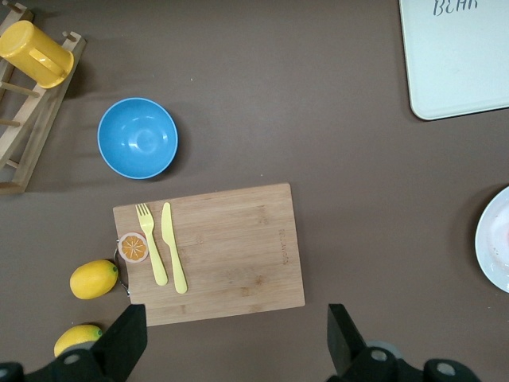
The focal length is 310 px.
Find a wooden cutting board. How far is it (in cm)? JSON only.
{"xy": [235, 236], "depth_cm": 57.0}
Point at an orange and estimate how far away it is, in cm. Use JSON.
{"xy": [133, 248], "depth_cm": 57.1}
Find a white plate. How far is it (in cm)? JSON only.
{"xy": [491, 235], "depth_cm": 57.8}
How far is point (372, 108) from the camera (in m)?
0.559
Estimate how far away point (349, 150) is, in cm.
56.6
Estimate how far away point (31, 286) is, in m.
0.596
